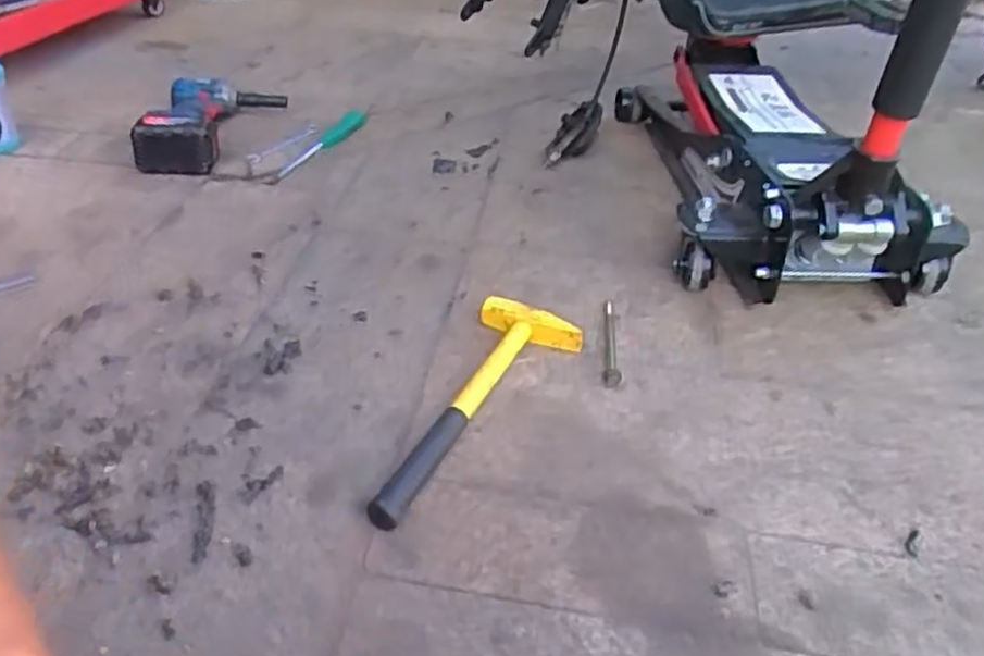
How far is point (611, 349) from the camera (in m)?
0.844
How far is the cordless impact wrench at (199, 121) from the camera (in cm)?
127.8
